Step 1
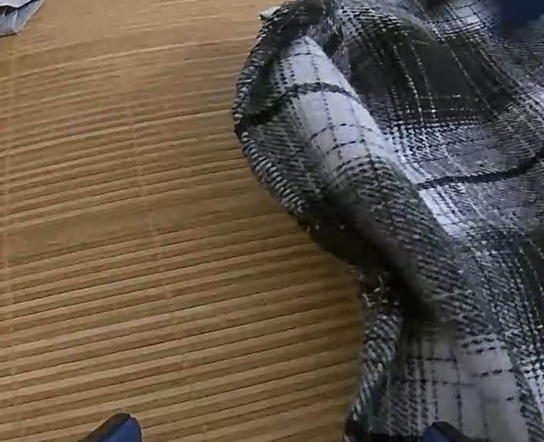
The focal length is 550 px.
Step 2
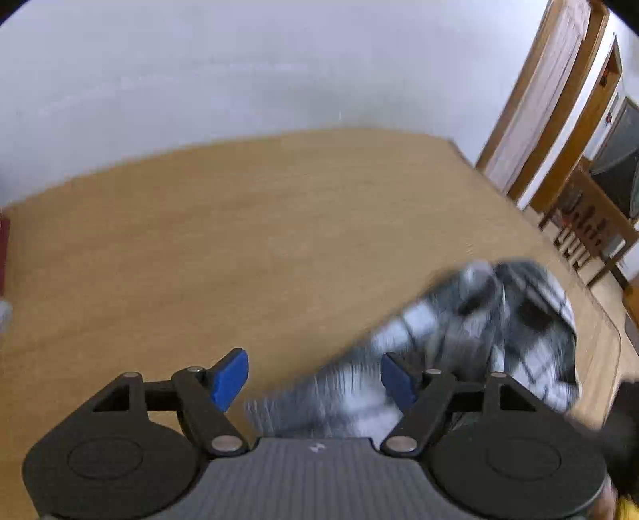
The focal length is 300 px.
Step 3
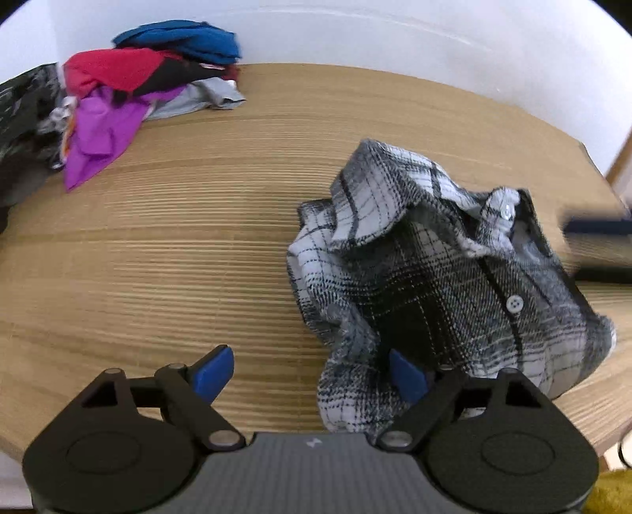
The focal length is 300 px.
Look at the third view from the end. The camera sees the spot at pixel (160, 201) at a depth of 9.0 in.
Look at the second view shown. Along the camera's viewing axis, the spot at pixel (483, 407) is 2.8 in out.
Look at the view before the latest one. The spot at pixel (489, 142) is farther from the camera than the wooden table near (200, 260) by 23.3 in.
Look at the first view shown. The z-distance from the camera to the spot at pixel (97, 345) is 7.3 in.
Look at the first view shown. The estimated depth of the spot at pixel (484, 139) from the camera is 10.2 in.
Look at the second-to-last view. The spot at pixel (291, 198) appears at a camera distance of 18.1 in.
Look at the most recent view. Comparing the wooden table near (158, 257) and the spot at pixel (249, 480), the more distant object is the wooden table near (158, 257).
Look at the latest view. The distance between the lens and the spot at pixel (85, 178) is 12.7 in.
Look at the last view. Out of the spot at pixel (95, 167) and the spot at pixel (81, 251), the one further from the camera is the spot at pixel (95, 167).
